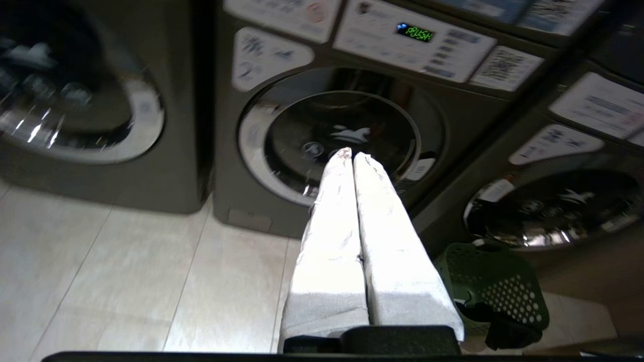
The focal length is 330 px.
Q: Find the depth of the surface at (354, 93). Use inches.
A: 29.1in.
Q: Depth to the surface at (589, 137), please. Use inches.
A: 30.0in.
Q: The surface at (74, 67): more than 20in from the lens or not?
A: Yes.
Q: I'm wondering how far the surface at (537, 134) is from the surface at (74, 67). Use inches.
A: 42.3in.
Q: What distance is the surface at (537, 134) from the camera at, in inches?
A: 30.9in.
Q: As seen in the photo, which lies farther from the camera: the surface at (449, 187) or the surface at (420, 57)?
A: The surface at (449, 187).
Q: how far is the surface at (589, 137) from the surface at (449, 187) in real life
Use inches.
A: 14.7in.
